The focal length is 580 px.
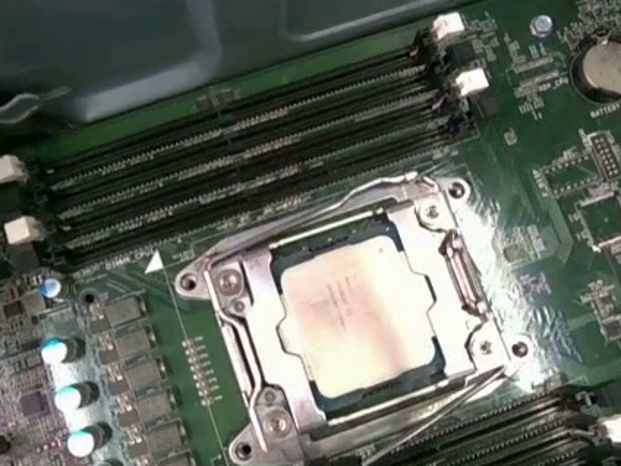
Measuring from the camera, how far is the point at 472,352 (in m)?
0.183

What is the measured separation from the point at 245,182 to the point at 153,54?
0.161 feet

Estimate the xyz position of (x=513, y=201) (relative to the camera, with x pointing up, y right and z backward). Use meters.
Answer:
(0.011, 0.069, -0.199)

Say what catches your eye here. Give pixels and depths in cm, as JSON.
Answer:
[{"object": "metal-framed socket", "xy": [242, 324], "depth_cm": 18.1}, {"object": "cpu", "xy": [355, 312], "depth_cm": 18.1}, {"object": "green motherboard", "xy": [618, 191], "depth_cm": 20.2}]

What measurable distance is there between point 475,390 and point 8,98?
0.557 ft

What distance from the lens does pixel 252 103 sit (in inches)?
7.75

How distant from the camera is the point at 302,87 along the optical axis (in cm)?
19.9

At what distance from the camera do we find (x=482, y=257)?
0.638 ft

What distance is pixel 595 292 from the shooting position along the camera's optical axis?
194mm

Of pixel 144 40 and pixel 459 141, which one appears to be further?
pixel 459 141

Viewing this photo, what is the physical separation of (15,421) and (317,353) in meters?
0.097

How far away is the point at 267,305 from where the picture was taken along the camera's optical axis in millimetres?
181

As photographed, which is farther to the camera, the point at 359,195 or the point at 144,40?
the point at 359,195

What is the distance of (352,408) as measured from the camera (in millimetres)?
179

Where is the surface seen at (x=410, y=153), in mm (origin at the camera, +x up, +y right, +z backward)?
(27, 34, -197)

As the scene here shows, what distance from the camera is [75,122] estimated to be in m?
0.195

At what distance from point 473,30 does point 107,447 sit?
188 millimetres
